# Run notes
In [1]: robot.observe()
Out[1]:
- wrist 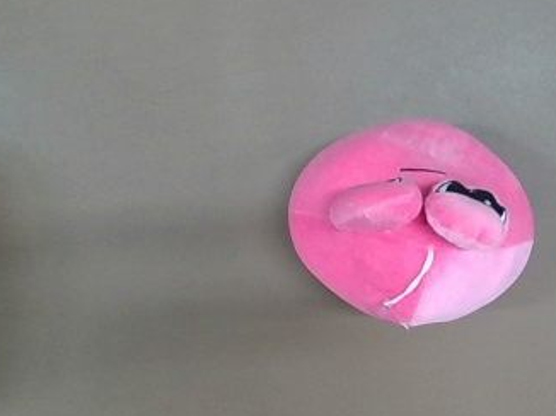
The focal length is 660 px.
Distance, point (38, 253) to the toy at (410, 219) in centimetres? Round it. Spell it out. Thirty-seven centimetres.
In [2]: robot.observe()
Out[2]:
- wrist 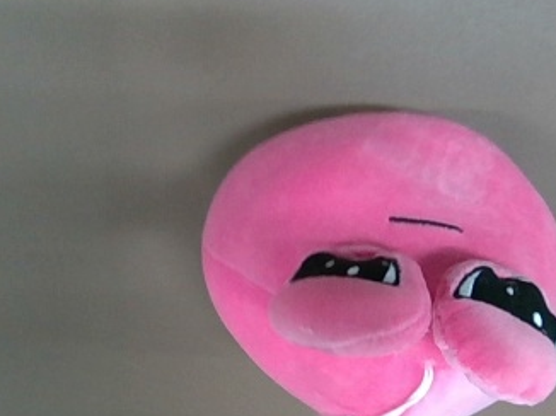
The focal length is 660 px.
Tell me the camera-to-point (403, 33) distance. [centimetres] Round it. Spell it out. Thirty-six centimetres.
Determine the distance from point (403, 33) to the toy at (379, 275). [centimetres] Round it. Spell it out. Seventeen centimetres.
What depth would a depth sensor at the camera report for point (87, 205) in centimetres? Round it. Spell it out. Forty centimetres.
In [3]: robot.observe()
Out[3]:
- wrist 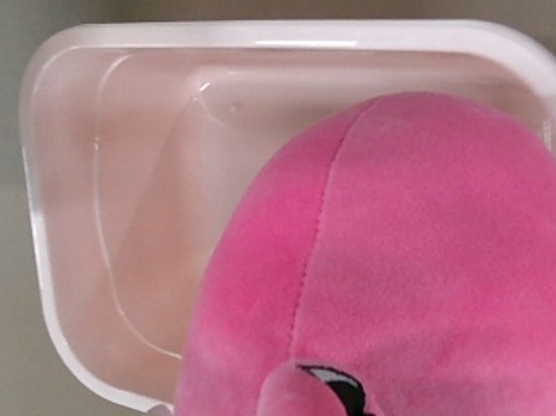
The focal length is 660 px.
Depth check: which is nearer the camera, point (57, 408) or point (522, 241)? Point (522, 241).
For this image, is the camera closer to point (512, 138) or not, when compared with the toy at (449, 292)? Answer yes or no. No.
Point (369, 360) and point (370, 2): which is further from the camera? Point (370, 2).
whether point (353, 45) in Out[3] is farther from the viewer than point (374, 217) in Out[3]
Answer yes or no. Yes.
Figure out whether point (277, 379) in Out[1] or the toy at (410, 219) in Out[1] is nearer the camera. The toy at (410, 219) in Out[1].
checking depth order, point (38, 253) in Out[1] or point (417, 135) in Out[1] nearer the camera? Point (417, 135) in Out[1].
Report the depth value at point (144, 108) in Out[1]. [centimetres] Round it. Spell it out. Sixty centimetres.
